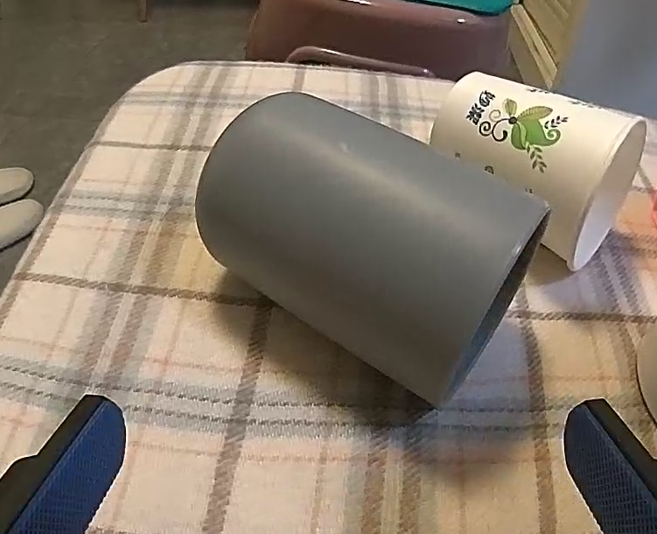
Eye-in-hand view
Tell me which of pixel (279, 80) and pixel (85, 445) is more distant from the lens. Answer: Pixel (279, 80)
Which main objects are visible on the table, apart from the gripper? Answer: A grey cup, a printed paper cup and a plaid tablecloth
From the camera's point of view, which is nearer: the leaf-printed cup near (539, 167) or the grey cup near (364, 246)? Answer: The grey cup
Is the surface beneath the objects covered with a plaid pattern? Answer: Yes, the surface is covered with a plaid pattern.
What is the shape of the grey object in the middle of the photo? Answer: It is roughly cylindrical.
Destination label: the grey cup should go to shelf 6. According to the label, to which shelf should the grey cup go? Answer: Shelf 6
